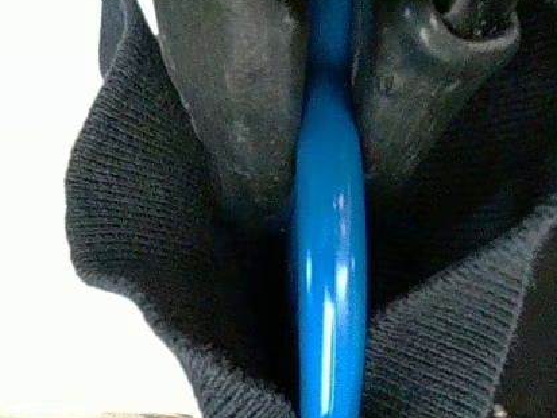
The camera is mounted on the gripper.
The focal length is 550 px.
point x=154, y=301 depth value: 0.071 m
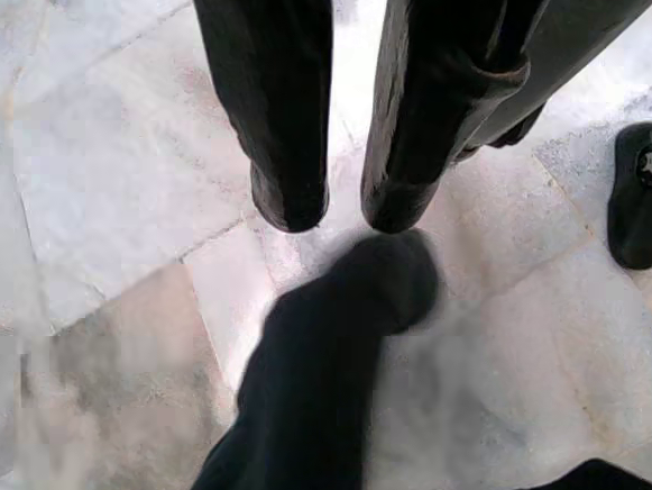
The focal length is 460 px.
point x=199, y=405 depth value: 0.682 m
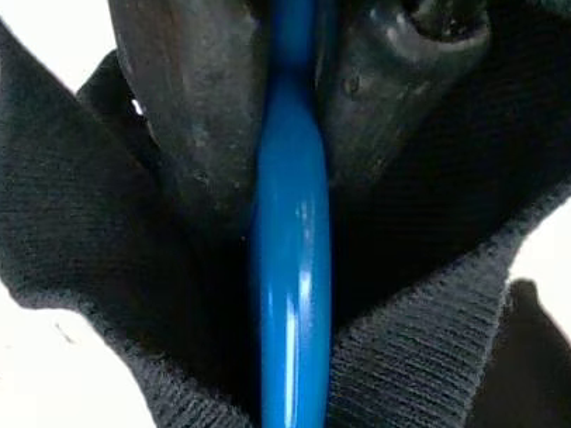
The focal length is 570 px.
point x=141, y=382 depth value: 0.067 m
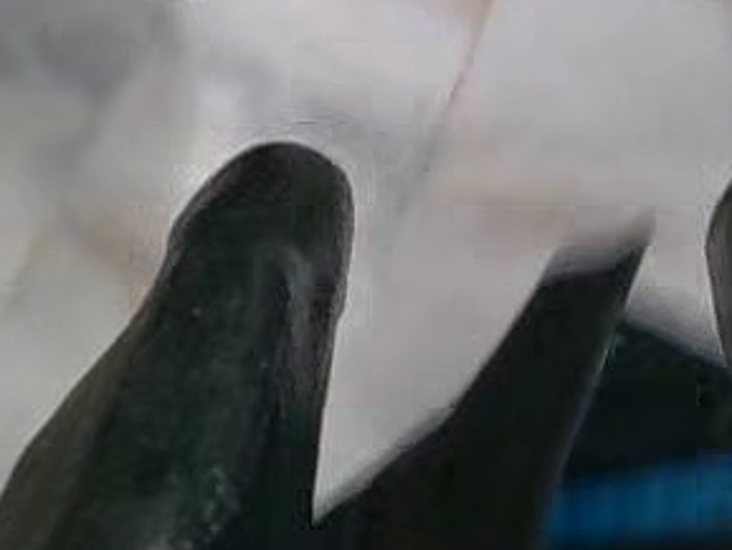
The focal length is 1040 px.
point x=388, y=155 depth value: 0.949 m
